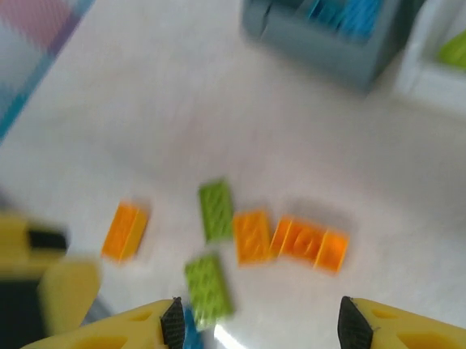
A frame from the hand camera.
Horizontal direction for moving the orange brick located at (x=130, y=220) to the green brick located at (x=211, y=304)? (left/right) Right.
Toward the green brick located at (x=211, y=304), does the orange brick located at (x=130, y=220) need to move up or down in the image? Down.
